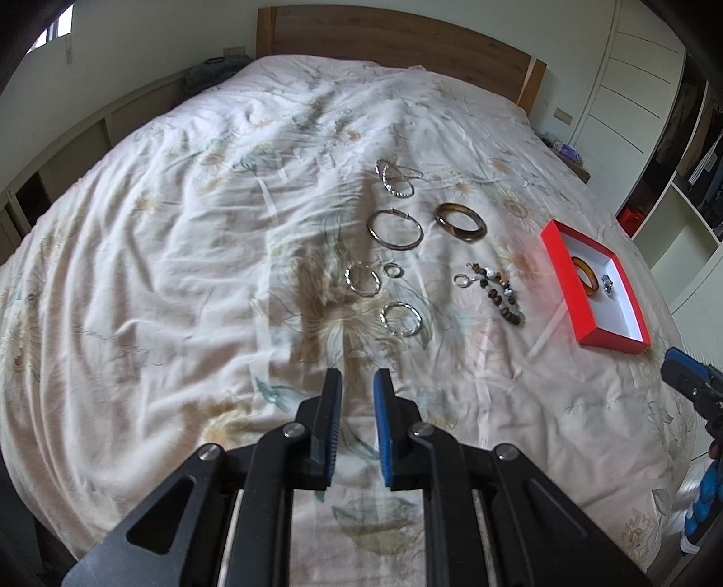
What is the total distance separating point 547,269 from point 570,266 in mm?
50

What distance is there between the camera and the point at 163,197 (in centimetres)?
31.0

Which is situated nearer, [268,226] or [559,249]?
[268,226]

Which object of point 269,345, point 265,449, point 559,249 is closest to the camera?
point 265,449

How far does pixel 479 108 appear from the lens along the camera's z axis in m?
0.999

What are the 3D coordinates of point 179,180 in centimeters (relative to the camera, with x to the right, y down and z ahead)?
(-28.8, -19.8, 34.6)

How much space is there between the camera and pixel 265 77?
2.948 ft

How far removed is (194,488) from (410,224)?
1.162ft

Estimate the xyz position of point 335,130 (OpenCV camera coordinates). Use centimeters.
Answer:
(-4.9, -37.0, 50.8)

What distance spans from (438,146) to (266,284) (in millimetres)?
517

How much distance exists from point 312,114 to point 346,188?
1.268 feet

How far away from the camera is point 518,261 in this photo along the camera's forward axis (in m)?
0.337

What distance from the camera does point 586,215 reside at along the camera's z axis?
493 millimetres

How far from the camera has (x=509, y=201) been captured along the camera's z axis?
0.435 metres

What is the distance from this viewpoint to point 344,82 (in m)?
0.866

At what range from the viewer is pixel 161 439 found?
15.6 centimetres
